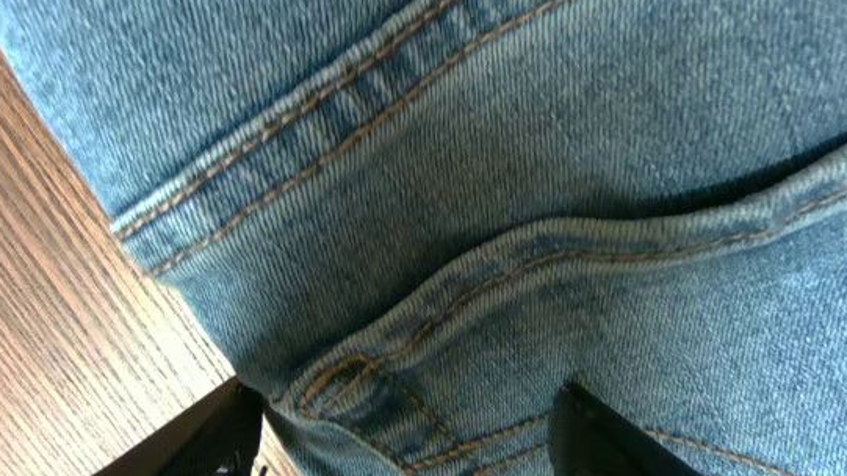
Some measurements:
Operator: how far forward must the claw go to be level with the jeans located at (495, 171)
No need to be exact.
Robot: About 0.02 meters
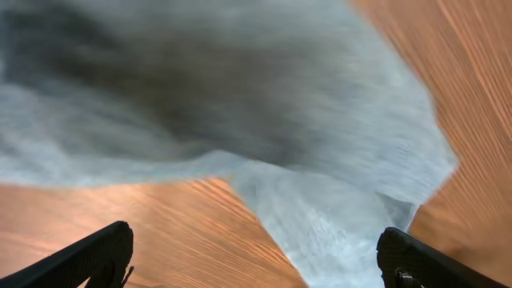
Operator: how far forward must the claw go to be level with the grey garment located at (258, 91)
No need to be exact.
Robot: About 0.13 meters
